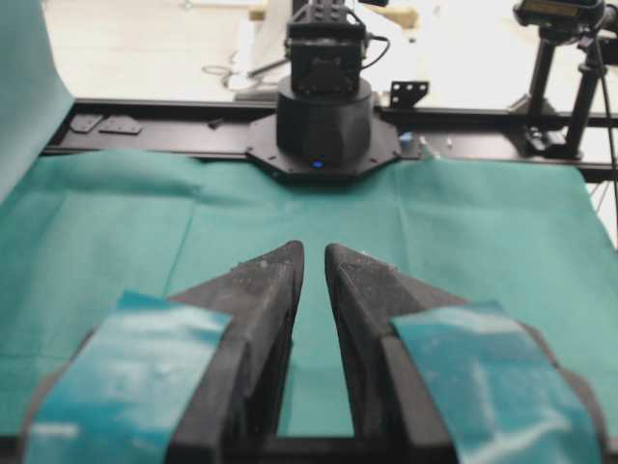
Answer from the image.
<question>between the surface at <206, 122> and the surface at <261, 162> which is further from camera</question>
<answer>The surface at <206, 122></answer>
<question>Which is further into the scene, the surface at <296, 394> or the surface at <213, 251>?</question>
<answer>The surface at <213, 251></answer>
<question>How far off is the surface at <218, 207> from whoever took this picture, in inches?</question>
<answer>About 28.8 inches</answer>
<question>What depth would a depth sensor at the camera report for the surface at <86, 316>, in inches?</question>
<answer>About 22.8 inches</answer>
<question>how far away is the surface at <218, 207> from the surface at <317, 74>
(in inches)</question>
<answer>About 7.8 inches</answer>
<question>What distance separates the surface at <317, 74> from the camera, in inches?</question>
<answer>About 29.1 inches</answer>
